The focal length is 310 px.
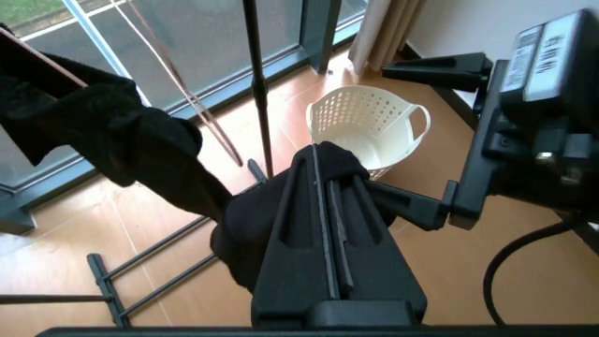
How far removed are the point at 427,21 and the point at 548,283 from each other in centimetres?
124.8

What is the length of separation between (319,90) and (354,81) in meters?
0.195

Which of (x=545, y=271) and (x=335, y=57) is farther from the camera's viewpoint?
(x=335, y=57)

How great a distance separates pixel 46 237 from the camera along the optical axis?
128.2 cm

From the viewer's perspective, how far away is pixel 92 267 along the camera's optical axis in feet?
3.972

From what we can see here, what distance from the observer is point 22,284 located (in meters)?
1.204

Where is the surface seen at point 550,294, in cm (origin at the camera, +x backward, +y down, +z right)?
(-119.4, 49.4, 101.0)

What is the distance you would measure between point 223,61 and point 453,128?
1176mm

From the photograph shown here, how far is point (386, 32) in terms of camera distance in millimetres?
1367

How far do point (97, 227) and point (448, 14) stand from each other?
5.857 feet

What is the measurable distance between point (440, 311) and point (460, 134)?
2.717 feet

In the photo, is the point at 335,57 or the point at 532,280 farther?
the point at 335,57

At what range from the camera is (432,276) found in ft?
4.014

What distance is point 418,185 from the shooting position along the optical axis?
1380mm

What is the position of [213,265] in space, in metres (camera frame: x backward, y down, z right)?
(-1.242, 0.391, -0.343)

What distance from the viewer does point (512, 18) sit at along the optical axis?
109.5 cm

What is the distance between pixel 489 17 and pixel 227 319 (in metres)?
1.550

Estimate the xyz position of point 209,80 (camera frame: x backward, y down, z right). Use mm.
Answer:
(-1503, -449, -438)

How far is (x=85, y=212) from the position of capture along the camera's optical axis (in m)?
1.327

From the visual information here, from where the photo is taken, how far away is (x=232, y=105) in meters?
1.551
